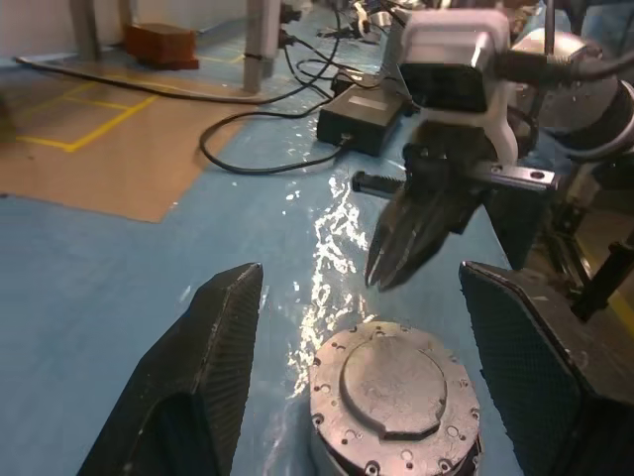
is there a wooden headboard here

No

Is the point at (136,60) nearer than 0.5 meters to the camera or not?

No

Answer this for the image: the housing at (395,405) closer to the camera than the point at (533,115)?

Yes

